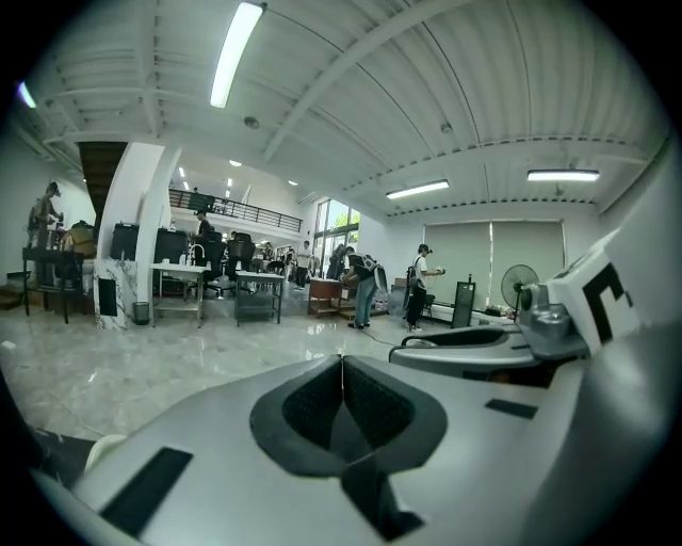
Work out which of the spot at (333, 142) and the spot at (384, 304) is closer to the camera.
The closer one is the spot at (333, 142).

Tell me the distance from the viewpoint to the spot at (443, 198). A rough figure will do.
Roughly 341 cm.

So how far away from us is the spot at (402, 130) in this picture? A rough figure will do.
It's 176 cm away.

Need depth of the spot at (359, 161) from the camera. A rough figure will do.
It's roughly 262 cm from the lens.

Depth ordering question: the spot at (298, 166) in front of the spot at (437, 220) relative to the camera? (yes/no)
yes

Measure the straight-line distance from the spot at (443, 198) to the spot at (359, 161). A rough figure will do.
Estimated: 236 cm.

